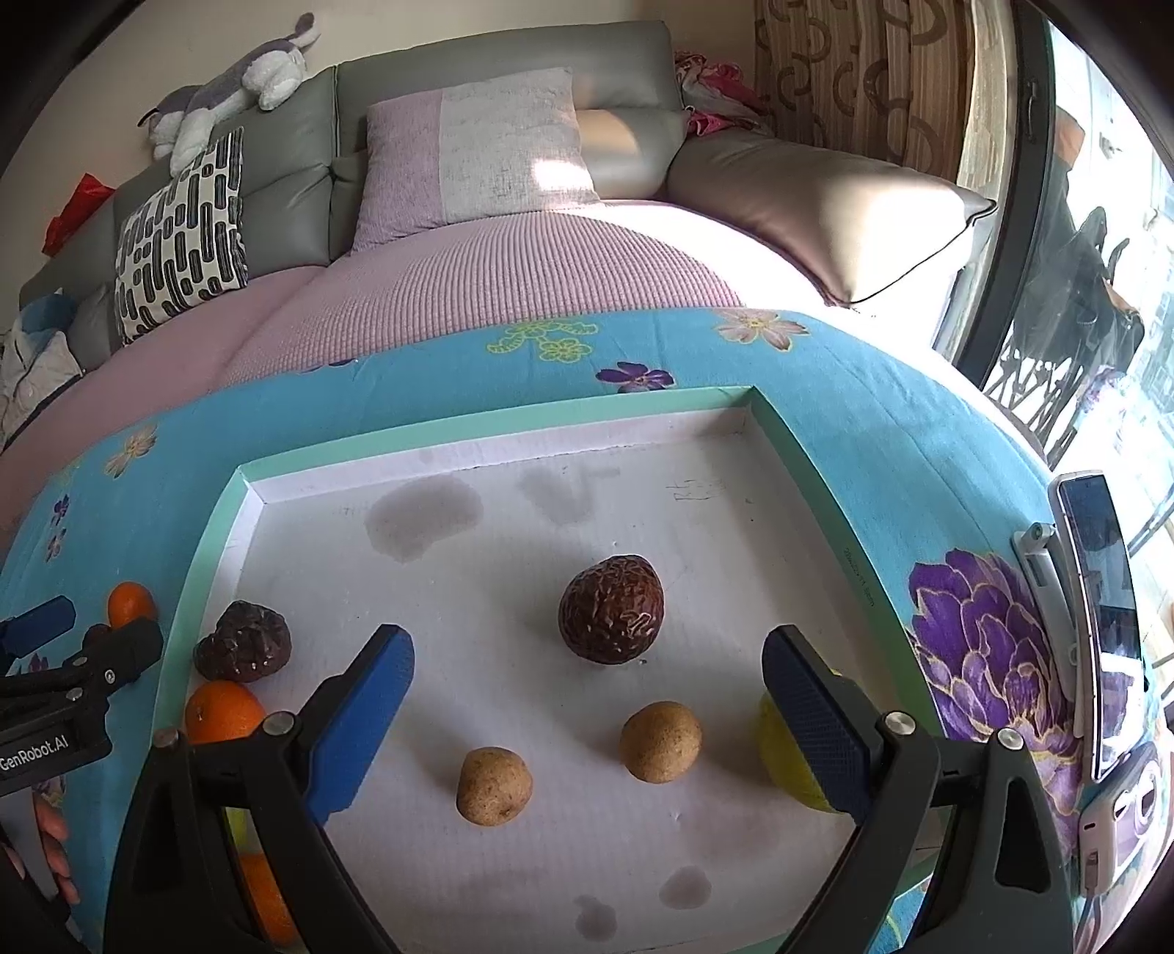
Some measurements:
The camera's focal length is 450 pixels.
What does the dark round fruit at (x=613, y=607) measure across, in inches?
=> Roughly 1.5 inches.
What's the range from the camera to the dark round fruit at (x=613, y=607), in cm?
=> Roughly 14.3 centimeters.
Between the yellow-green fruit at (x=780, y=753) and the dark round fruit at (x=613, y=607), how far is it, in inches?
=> Roughly 2.8 inches.
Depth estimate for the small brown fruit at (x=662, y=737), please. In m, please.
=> Roughly 0.119 meters.
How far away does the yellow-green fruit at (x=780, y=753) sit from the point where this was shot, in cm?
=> Roughly 10.9 centimeters.
